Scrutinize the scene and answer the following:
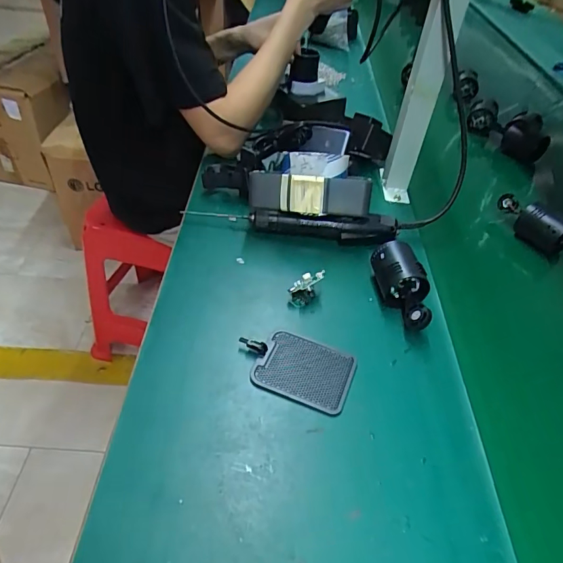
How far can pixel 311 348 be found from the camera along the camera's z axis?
0.491 metres

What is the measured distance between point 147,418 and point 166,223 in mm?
661

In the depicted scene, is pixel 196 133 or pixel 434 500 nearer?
pixel 434 500

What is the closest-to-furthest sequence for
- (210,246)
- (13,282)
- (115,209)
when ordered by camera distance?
1. (210,246)
2. (115,209)
3. (13,282)

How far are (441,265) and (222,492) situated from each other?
44.4 centimetres

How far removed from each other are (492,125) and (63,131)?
1321 millimetres

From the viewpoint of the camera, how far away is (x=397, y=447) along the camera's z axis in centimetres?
42.5

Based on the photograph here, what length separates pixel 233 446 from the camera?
16.02 inches

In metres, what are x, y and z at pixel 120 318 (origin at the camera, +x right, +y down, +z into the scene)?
(-0.444, 0.102, 1.234)

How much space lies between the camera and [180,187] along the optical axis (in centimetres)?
91.5

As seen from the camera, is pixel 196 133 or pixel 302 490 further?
pixel 196 133

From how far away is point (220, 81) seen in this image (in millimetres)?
738

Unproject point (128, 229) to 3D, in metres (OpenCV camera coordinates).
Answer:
(-0.357, -0.121, 1.047)

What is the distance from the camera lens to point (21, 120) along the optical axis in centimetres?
188.0

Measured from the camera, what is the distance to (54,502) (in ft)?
3.722

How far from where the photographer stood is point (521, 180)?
92.3cm

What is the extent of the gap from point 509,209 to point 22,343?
1.386 m

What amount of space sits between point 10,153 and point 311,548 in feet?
7.205

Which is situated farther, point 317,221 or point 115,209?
point 115,209

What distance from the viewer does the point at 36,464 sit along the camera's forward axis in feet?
3.769

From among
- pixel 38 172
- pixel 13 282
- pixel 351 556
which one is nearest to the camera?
pixel 351 556

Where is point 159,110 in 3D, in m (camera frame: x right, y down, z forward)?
(-0.204, -0.284, 0.746)

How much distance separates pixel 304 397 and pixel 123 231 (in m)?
0.754
